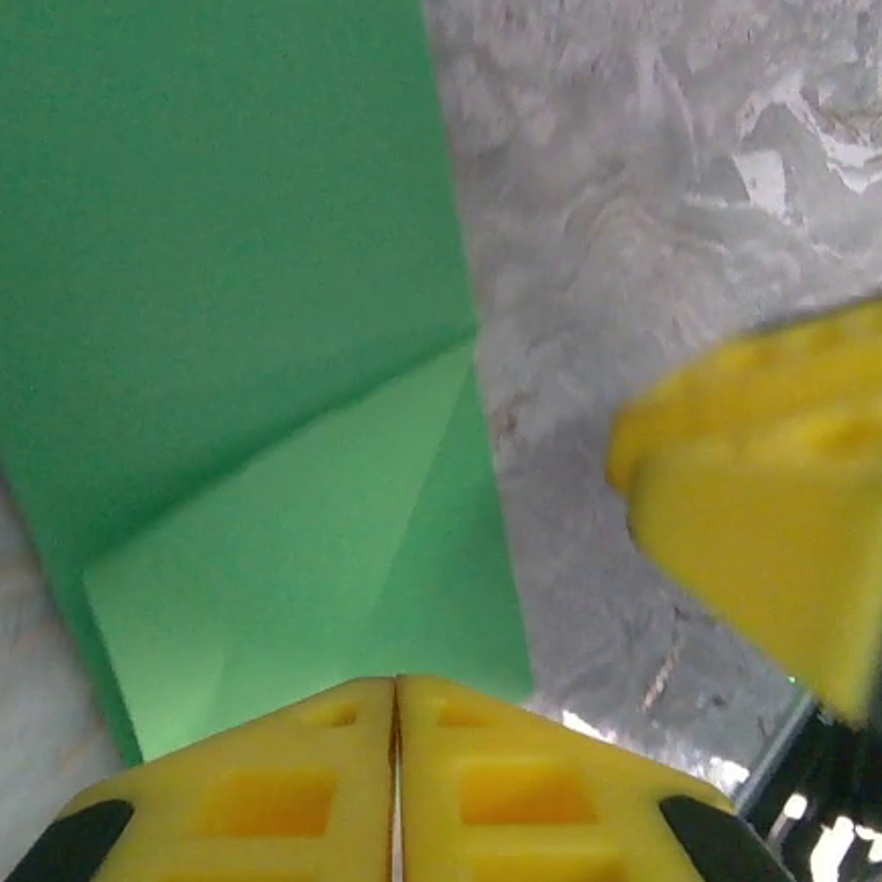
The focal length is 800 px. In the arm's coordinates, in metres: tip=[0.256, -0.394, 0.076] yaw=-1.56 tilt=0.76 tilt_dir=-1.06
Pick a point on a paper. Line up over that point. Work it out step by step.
Paper: pixel (161, 155)
Where the gripper would land: (174, 593)
Gap right in the image ≈ -0.001 m
Gap up in the image ≈ 0.073 m
Image right, in the arm's axes = (cos(yaw), sin(yaw)) = (cos(-1.56), sin(-1.56)) = (0.011, -1.000)
Image up, in the arm's axes = (-sin(yaw), cos(yaw)) = (1.000, 0.011)
Move = gap right · image right + gap up · image up = -0.001 · (0.011, -1.000) + 0.073 · (1.000, 0.011) = (0.073, 0.002) m
New position = tip + move = (0.256, -0.394) + (0.073, 0.002) = (0.329, -0.392) m
Length of the move = √(0.073² + 0.002²) = 0.073 m
Lined up before moving (within 0.02 m)? 0.073 ≥ 0.02, so no
